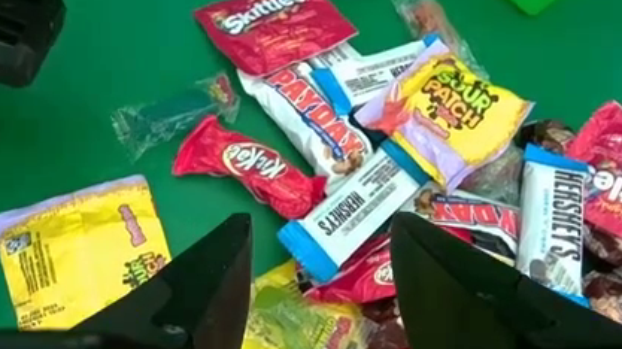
Prompt: What's the distance to the yellow packet located at <79, 249> from the camera position? In cm, please.
Response: 23.2 cm

Prompt: Find the distance between the point at <288, 255> and the camera. In cm, please.
Response: 25.9 cm

Prompt: Tell me the distance from the viewpoint to the point at <257, 187>. In cm, please.
Response: 25.5 cm

Prompt: whats closer to the camera the point at <14, 176> or the point at <106, 343>
Response: the point at <106, 343>

